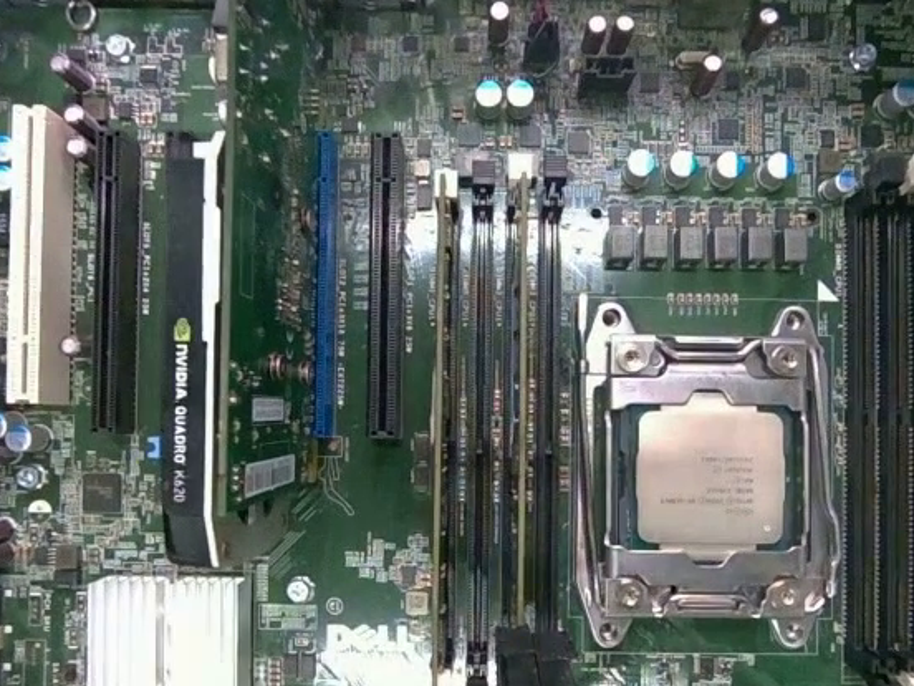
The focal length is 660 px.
Question: Would the processor socket located at 704,473 have a bigger row number than the black card located at 192,332 in an image array where row 0 is the top?
Answer: Yes

Question: If this scene were split into depth-ordered layers for compositing, would the layer for the processor socket located at 704,473 sit below the layer for the black card located at 192,332?
Answer: Yes

Question: With y pointing up, when moving the mouse from the black card located at 192,332 to the processor socket located at 704,473, is the vertical offset negative or positive?
Answer: Negative

Question: If a radar at the camera scanned the scene, which of the processor socket located at 704,473 or the black card located at 192,332 would give the shorter echo delay?
Answer: The black card

Question: If you stuck a marker halfway between the black card located at 192,332 and the processor socket located at 704,473, which side of the marker would the processor socket located at 704,473 be on, right or left?
Answer: Right

Question: If a robot misplaced the black card located at 192,332 onto the processor socket located at 704,473's location, which direction in the image fixes it, left or right?
Answer: Left

